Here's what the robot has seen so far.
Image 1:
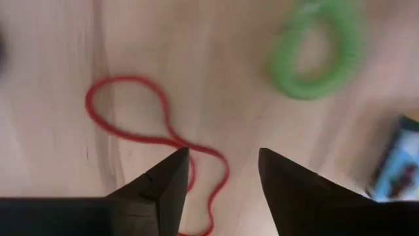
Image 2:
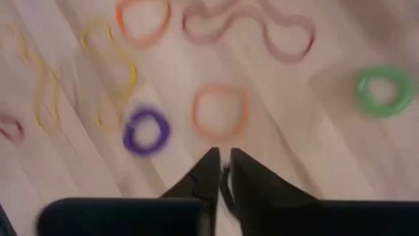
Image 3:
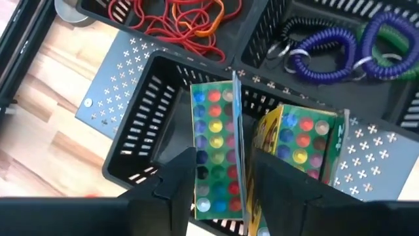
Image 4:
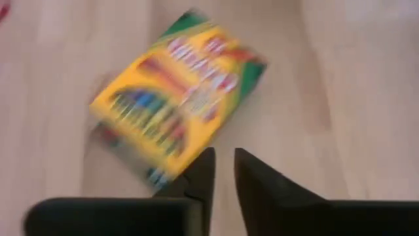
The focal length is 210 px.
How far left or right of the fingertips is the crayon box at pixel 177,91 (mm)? 30 millimetres left
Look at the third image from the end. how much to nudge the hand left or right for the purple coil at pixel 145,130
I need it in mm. 78 millimetres left
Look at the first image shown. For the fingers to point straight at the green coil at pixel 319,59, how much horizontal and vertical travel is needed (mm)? 47 millimetres right and 47 millimetres up
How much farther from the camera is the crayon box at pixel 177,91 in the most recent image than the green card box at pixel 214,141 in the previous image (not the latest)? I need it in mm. 29 millimetres
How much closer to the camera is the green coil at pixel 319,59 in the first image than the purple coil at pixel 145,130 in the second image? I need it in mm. 123 millimetres
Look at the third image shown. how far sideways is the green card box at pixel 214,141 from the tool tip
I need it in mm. 7 millimetres left
